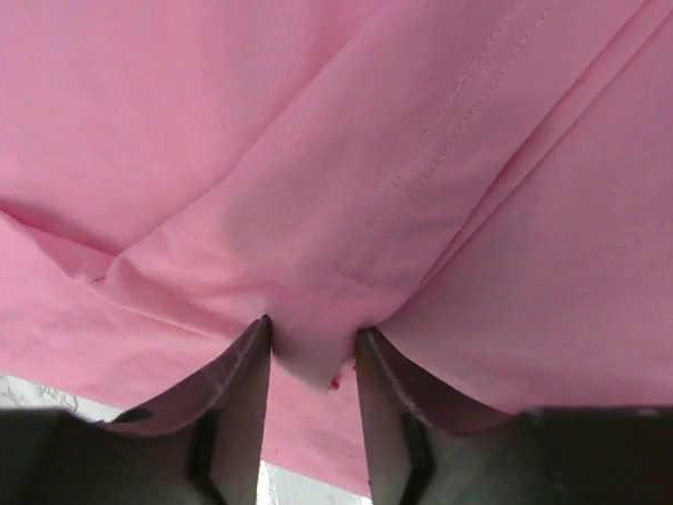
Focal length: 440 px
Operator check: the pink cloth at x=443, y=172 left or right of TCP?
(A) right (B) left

A

